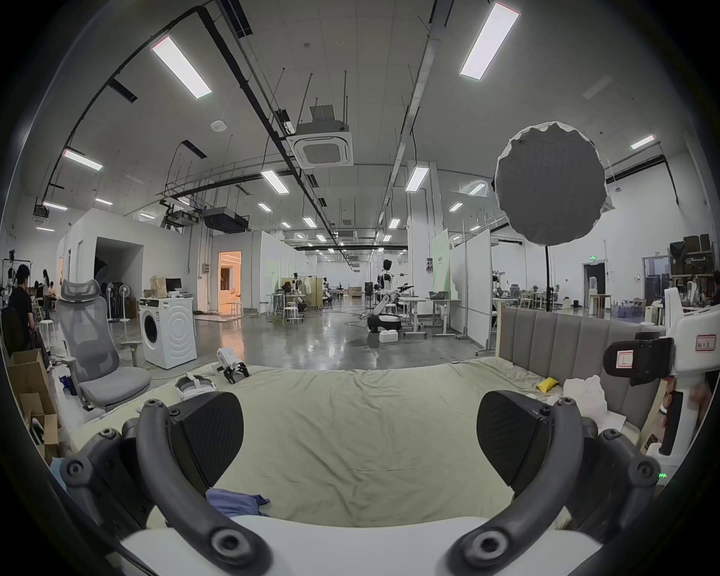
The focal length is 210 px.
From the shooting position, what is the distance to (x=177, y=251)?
5.683m

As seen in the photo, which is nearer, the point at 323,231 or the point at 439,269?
the point at 439,269

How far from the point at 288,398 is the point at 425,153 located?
7098 millimetres

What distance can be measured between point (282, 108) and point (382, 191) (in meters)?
4.695

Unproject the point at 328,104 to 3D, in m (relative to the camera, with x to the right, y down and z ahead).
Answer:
(-0.752, -4.344, 3.730)

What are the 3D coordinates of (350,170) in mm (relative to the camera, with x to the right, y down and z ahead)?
(-338, -4081, 6601)

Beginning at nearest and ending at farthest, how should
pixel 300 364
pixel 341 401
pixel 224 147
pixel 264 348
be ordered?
pixel 341 401 < pixel 300 364 < pixel 264 348 < pixel 224 147

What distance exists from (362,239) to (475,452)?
8.112 meters

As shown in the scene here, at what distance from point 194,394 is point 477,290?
357.2cm

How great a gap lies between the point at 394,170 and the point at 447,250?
2.901 m

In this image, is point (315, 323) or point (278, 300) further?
point (278, 300)

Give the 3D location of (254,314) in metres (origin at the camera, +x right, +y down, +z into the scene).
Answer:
(-3.588, 0.867, 6.556)

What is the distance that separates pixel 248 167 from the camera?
538.0 centimetres

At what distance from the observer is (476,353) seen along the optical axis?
2.674 metres

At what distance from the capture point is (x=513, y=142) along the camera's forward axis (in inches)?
31.80

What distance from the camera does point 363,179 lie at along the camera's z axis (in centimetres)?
706.5

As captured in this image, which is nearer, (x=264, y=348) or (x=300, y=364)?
(x=300, y=364)

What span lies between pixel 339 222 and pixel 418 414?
8.415m

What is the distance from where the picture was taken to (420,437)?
58.0 centimetres

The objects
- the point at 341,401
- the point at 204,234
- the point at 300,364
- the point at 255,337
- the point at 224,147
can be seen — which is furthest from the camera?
the point at 204,234

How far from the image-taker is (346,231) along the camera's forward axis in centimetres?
814.5

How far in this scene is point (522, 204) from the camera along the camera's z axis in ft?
3.314

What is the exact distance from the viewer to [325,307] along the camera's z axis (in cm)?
765.6
